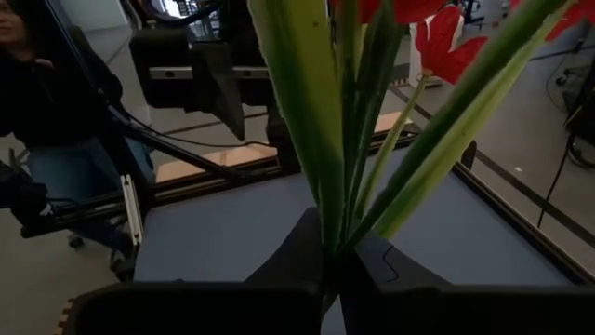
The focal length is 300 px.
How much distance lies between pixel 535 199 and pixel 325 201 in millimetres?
2120

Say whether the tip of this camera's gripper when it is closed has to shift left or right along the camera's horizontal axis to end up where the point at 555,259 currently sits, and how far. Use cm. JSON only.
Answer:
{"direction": "right", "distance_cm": 42.4}

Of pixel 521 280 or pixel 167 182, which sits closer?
pixel 521 280

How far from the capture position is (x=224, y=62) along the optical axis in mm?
230

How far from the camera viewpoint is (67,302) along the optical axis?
1.487 metres

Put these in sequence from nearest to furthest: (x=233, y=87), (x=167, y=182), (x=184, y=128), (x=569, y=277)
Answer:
(x=233, y=87) → (x=569, y=277) → (x=167, y=182) → (x=184, y=128)

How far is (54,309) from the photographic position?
4.812ft

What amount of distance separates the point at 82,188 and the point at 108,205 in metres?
0.069

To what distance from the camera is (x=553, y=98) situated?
2545 millimetres

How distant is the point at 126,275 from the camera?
0.583 metres

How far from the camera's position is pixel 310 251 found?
2.80 inches

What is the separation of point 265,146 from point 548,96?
2885 mm

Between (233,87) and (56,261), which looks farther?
(56,261)

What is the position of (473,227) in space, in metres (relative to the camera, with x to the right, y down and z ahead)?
(0.339, 0.114, 0.584)

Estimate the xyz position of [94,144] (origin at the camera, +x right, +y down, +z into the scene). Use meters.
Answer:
(-0.451, -0.053, 0.655)

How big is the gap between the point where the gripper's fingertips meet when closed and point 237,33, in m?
0.202

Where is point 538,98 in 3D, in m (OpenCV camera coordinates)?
(2.064, -0.612, 2.576)

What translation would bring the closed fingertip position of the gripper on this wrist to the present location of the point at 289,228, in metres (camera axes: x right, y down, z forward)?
(-0.032, 0.106, 0.522)

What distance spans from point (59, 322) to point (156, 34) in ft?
5.810

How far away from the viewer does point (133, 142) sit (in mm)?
655

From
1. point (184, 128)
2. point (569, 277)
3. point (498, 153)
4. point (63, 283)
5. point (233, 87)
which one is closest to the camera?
point (233, 87)

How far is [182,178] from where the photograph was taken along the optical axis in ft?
2.583

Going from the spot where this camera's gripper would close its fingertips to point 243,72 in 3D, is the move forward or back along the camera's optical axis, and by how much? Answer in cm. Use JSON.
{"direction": "forward", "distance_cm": 14.5}

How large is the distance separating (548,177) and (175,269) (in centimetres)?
218.2

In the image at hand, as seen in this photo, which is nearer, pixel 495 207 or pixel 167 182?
pixel 495 207

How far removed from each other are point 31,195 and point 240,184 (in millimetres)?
457

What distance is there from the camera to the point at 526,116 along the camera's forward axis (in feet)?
7.825
